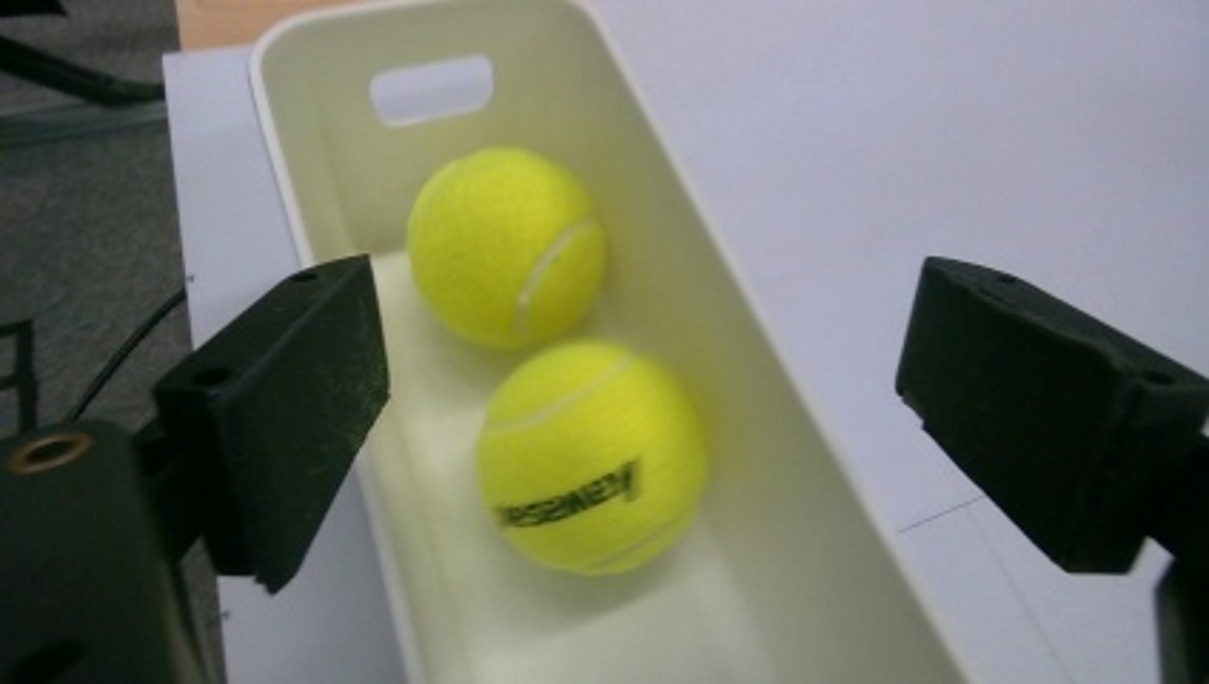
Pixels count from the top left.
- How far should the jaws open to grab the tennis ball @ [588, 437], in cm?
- 6.3 centimeters
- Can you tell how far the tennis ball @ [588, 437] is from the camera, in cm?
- 16.2 centimeters
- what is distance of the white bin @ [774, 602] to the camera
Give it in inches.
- 6.9 inches
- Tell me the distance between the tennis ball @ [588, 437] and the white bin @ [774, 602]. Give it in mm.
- 74 millimeters
